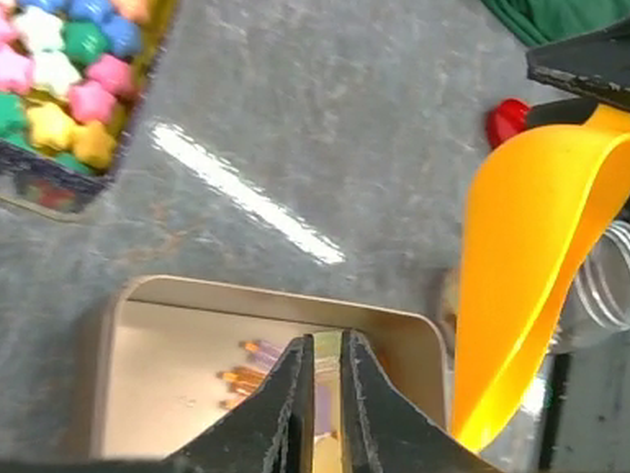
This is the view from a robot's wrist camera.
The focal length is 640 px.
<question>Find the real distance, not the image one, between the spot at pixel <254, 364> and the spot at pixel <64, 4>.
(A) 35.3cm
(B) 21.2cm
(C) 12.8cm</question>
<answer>B</answer>
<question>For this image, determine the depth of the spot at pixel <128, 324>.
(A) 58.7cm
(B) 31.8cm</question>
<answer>B</answer>
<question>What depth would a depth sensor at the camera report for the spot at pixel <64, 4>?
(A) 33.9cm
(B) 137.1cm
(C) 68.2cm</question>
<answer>A</answer>
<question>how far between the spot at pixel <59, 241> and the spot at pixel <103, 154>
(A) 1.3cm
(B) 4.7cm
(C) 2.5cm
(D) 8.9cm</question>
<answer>B</answer>
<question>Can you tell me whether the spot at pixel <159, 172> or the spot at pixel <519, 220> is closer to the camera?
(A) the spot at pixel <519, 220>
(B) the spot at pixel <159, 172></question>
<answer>A</answer>
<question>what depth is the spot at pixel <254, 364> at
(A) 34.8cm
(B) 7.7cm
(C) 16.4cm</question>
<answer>A</answer>
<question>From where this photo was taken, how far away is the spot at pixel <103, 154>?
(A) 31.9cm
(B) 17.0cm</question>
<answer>A</answer>
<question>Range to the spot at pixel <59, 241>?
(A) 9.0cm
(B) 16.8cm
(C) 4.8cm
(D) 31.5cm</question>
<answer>D</answer>
